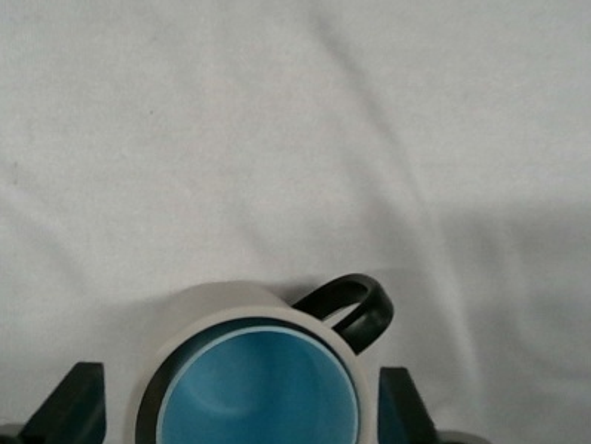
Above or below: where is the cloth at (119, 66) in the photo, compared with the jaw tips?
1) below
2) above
2
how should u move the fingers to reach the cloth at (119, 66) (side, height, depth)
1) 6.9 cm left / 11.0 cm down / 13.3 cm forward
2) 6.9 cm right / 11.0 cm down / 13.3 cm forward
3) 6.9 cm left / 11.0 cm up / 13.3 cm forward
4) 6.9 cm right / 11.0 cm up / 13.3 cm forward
3
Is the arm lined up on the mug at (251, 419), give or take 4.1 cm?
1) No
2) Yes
1
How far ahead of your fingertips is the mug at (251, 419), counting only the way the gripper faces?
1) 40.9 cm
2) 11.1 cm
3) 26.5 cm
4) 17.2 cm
2
